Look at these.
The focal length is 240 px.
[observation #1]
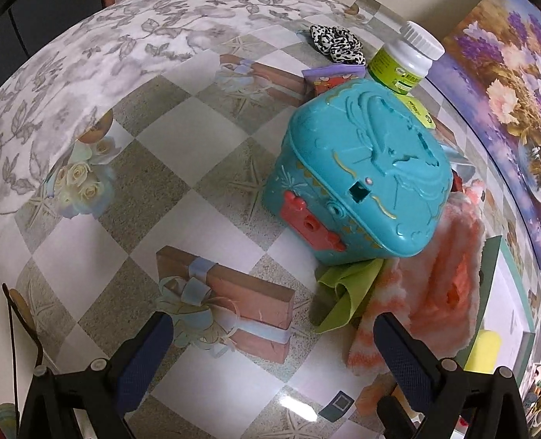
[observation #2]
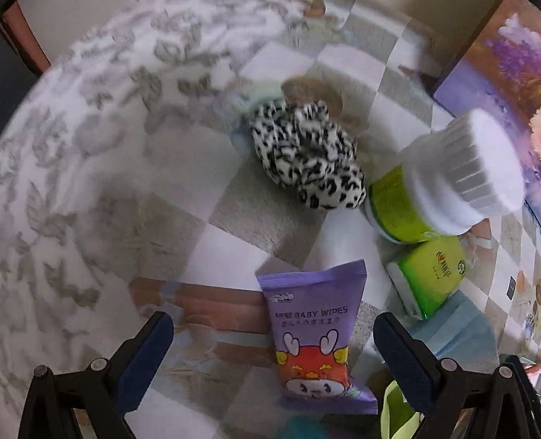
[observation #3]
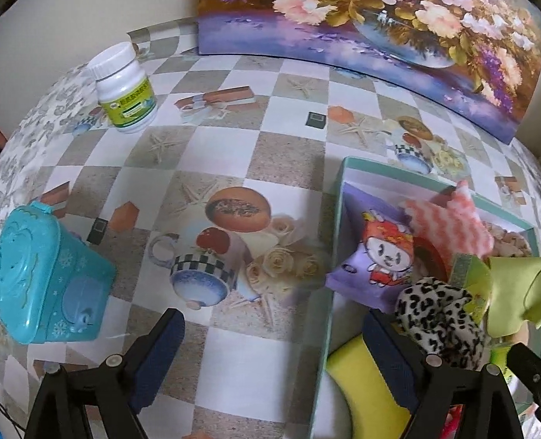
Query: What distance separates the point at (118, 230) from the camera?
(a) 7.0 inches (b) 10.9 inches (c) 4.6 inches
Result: (a)
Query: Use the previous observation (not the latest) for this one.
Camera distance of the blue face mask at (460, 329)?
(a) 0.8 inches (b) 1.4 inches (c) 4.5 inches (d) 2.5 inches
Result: (c)
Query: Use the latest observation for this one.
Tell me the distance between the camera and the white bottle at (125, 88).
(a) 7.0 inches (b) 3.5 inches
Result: (a)
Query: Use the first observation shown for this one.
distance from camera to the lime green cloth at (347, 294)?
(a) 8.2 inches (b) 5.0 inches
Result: (b)
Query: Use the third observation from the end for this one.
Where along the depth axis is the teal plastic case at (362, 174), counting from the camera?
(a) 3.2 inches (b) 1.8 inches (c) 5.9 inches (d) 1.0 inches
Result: (a)
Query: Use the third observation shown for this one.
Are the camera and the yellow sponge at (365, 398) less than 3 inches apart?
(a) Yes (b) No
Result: (b)
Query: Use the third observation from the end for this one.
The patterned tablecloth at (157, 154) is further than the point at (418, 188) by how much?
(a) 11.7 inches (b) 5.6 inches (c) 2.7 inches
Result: (c)
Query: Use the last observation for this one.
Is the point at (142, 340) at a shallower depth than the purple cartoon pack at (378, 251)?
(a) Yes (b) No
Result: (a)
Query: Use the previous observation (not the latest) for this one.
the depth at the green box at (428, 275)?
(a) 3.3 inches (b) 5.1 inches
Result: (b)
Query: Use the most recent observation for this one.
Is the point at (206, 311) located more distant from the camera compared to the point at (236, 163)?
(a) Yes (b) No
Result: (b)
